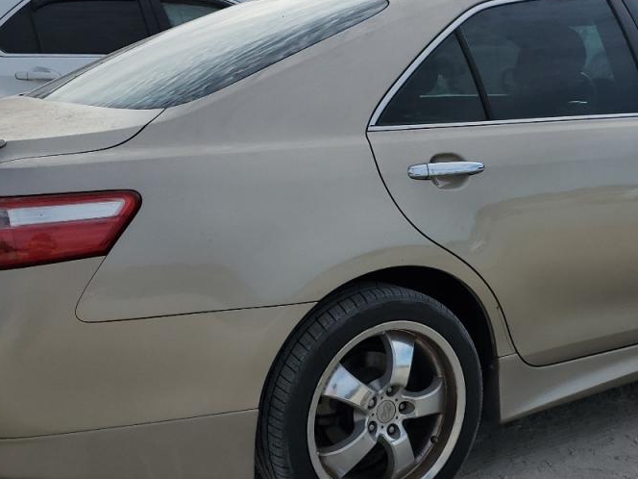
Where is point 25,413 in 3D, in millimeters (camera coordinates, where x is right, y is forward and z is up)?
(-690, 2550, -410)

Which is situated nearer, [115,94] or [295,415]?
[295,415]

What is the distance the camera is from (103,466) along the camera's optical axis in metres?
2.65

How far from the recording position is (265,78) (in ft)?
9.65

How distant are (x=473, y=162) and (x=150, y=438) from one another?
120 centimetres

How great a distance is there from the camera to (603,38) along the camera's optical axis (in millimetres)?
3579

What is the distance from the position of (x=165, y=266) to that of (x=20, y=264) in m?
0.33

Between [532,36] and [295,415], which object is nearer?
[295,415]

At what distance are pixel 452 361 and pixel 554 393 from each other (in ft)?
1.59

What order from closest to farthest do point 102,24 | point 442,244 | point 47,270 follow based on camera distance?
point 47,270 < point 442,244 < point 102,24

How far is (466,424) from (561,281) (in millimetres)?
541

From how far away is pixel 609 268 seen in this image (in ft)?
11.0

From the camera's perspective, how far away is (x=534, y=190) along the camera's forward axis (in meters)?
3.17

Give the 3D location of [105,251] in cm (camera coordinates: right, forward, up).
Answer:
(-50, 255, -3)

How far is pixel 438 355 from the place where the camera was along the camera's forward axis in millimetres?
3067

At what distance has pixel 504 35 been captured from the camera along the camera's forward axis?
3350 millimetres

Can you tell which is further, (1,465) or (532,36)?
(532,36)

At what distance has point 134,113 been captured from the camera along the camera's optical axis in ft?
9.59

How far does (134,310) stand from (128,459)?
39 centimetres

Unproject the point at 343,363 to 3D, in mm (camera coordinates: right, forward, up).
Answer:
(70, 2990, -350)

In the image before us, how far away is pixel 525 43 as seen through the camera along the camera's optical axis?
3395mm

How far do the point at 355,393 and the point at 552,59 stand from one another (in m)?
1.31

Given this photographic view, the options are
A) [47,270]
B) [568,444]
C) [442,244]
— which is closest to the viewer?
[47,270]
